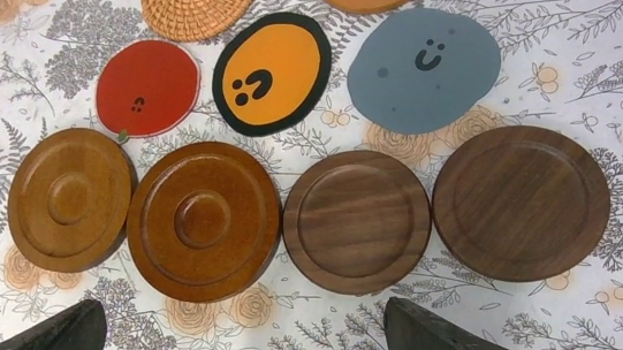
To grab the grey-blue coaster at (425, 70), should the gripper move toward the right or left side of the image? right
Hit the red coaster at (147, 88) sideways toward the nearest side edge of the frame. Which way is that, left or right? left
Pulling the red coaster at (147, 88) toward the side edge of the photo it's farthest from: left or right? right
